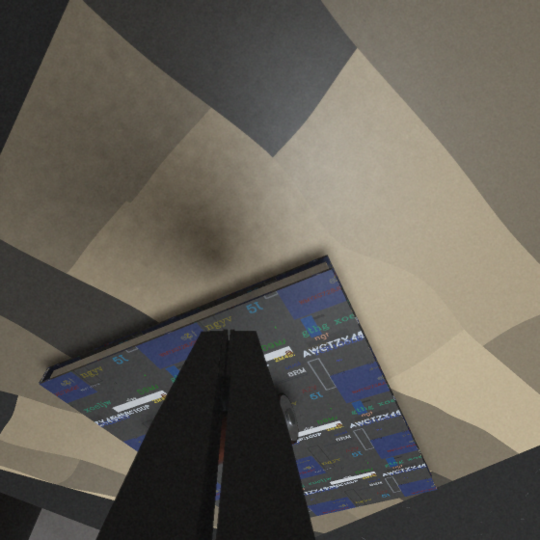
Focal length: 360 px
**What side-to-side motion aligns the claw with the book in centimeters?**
right 2.7 cm

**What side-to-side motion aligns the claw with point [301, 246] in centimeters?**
right 2.4 cm

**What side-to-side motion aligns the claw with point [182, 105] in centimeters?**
left 1.1 cm

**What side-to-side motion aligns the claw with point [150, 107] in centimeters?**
left 2.0 cm

